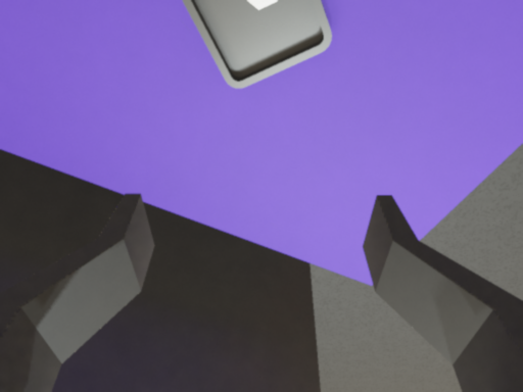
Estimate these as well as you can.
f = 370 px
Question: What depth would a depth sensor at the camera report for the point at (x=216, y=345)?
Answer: 62.8cm

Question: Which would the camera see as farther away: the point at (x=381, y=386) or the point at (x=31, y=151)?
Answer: the point at (x=381, y=386)

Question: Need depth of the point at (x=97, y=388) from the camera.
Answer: 50.5cm

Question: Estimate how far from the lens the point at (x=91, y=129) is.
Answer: 45.4cm

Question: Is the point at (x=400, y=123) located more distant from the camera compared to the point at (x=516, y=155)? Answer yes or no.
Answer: no

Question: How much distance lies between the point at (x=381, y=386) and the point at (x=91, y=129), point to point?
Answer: 248.8cm

